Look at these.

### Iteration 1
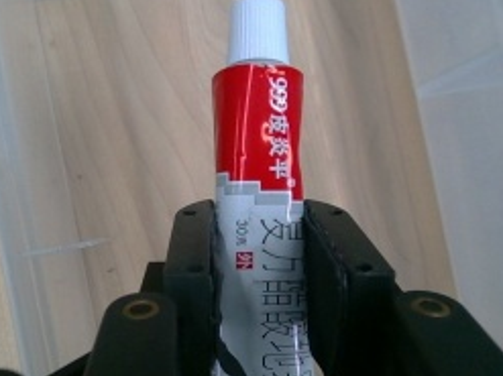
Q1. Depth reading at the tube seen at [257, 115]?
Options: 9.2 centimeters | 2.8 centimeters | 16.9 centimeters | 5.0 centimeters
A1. 9.2 centimeters

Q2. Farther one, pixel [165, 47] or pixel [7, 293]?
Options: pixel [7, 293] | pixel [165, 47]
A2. pixel [165, 47]

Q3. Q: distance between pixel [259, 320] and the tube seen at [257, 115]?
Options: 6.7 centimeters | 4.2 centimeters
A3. 4.2 centimeters


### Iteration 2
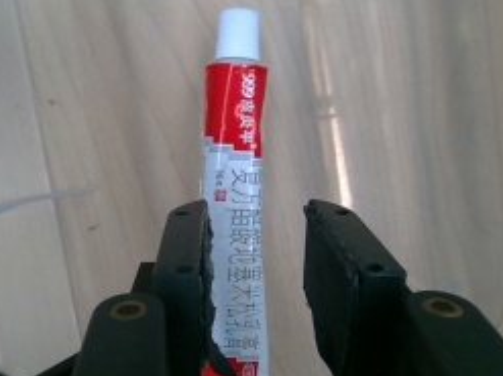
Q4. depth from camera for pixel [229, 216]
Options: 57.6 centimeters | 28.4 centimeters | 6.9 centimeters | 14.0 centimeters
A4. 14.0 centimeters

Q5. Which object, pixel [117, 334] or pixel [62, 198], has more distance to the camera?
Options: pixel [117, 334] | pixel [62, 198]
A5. pixel [62, 198]

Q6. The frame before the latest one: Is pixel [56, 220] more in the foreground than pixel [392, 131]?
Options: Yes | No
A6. Yes

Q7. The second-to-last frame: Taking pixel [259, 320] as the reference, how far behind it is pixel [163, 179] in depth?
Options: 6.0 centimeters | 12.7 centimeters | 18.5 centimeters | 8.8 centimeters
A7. 12.7 centimeters


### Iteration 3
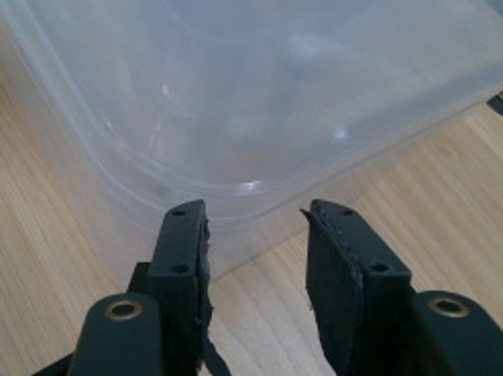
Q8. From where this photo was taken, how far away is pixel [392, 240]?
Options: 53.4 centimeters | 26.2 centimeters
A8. 26.2 centimeters

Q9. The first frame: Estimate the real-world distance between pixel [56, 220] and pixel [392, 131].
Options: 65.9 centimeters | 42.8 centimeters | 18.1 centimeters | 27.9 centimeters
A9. 18.1 centimeters

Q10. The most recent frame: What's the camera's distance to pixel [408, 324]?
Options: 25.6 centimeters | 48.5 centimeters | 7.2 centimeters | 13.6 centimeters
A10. 7.2 centimeters

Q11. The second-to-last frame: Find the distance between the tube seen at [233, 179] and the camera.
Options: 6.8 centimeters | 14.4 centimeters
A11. 14.4 centimeters

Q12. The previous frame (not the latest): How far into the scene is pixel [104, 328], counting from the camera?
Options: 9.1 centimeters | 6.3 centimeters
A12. 6.3 centimeters

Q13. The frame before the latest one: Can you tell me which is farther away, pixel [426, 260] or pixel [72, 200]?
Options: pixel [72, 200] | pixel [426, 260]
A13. pixel [426, 260]

